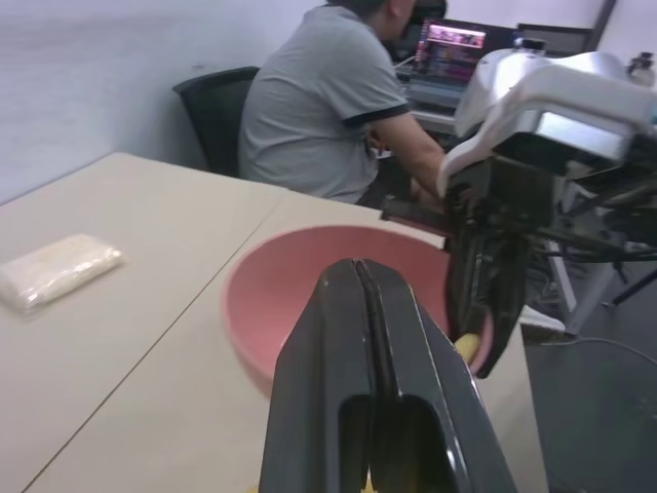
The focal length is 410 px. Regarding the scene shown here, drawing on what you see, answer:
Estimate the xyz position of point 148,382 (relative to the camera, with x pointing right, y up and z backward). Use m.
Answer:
(-0.166, -0.125, -0.371)

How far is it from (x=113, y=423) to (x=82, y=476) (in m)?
0.044

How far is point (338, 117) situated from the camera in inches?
34.55

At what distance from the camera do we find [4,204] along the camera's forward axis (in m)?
0.642

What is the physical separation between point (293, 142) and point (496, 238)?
0.740m

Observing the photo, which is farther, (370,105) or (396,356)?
(370,105)

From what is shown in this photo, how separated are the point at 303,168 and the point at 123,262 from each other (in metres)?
0.482

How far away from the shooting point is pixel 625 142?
0.470 feet

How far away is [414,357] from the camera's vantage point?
2.46 inches

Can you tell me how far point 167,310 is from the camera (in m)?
0.451

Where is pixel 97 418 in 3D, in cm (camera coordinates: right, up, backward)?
(-19.5, -14.4, -33.8)

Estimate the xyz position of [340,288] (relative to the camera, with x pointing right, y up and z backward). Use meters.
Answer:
(0.002, -0.008, -0.077)

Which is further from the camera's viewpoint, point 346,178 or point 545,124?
point 346,178

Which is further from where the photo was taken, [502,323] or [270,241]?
[270,241]

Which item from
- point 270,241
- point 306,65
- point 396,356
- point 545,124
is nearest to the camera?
point 396,356

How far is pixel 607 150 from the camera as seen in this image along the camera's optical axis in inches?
5.61

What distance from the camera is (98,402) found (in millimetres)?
351

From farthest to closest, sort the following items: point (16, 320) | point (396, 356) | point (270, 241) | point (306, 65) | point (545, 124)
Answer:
point (306, 65) → point (16, 320) → point (270, 241) → point (545, 124) → point (396, 356)

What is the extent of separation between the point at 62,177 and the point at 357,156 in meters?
0.599

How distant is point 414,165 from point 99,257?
64.3 centimetres

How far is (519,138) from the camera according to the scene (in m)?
0.153

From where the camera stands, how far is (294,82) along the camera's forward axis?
857 millimetres

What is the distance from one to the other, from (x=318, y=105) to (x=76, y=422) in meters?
0.723
